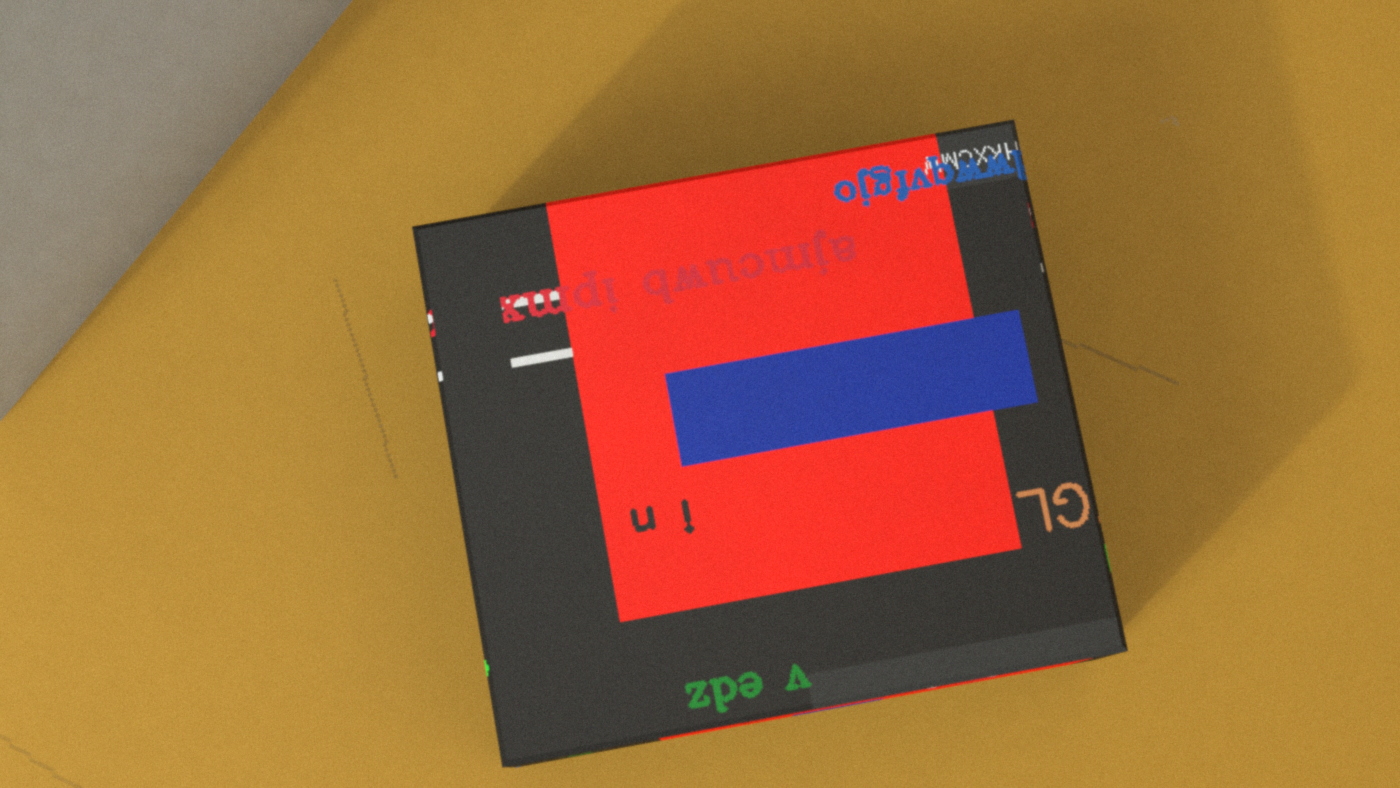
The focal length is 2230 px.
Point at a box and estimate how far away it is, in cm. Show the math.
Pixel: (764, 444)
Endpoints: (457, 498), (1071, 386)
Apparent size = sqrt((1071 - 457)**2 + (498 - 386)**2) = 624 px
Real size ~ 8.4 cm
Depth = focal length * real size / apparent size = 2230 * 8.4 / 624 = 30.0 cm
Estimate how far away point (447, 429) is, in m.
0.303
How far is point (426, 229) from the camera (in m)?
0.307
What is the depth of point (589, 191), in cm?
33.6
